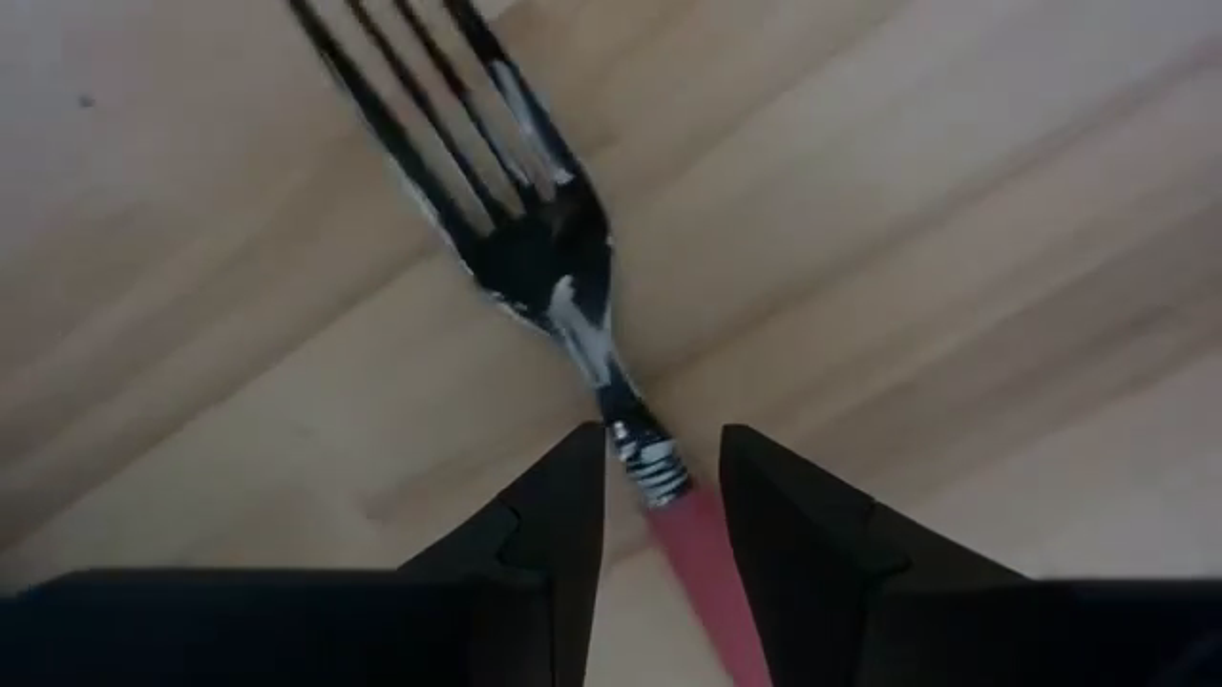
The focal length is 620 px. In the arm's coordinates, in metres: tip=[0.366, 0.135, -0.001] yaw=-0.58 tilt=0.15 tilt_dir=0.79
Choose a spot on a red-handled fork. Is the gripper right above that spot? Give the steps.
Red-handled fork: pixel (594, 363)
Where the gripper would land: (669, 448)
Error right in the picture ~ -0.013 m
Error up in the picture ~ 0.016 m
Picture right, in the arm's axes = (cos(yaw), sin(yaw)) = (cos(-0.58), sin(-0.58)) = (0.836, -0.548)
Picture up, in the arm's axes = (-sin(yaw), cos(yaw)) = (0.548, 0.836)
Move = error right * picture right + error up * picture up = -0.013 * (0.836, -0.548) + 0.016 * (0.548, 0.836) = (-0.002, 0.020) m
Goal = tip + move = (0.366, 0.135) + (-0.002, 0.020) = (0.364, 0.155) m
Length of the move = sqrt((-0.002)**2 + 0.020**2) = 0.02010 m
Lined up (within 0.02 m)? 0.02010 >= 0.02, so no
